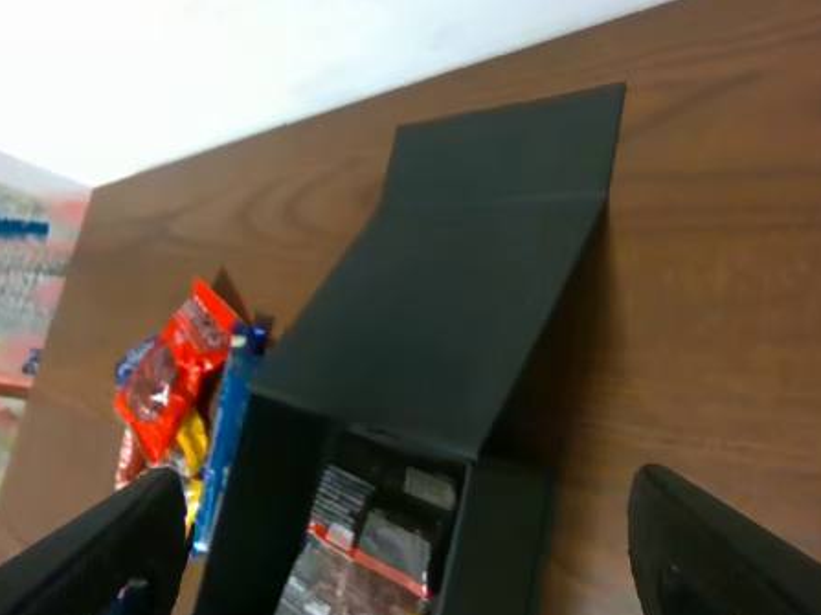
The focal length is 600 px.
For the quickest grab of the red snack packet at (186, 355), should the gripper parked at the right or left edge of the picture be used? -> left
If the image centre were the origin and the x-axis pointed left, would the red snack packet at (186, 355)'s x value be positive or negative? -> positive
